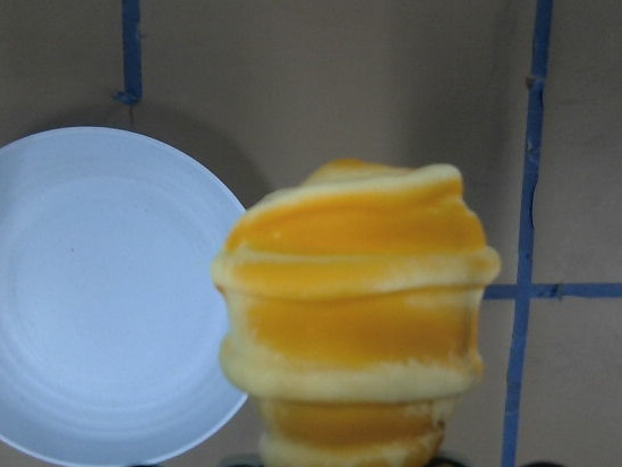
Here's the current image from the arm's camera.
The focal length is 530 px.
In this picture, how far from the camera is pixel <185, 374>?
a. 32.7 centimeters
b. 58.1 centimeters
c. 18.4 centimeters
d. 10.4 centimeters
a.

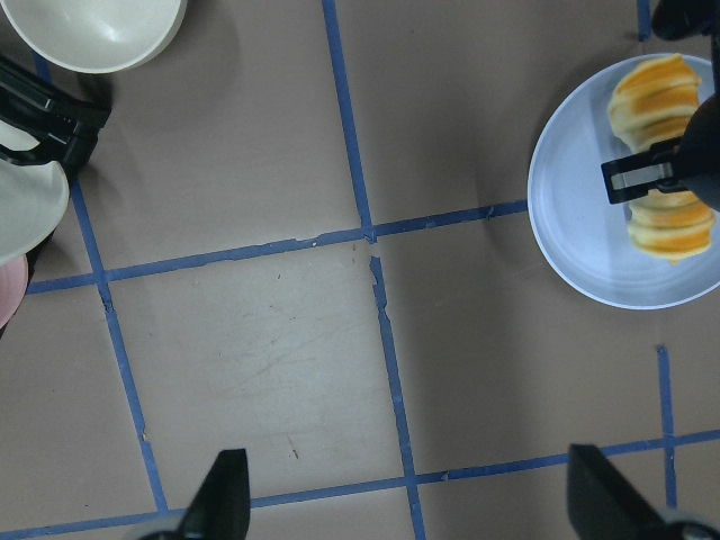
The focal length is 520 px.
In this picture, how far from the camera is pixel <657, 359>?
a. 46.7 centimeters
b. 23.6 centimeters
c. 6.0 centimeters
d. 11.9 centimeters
a.

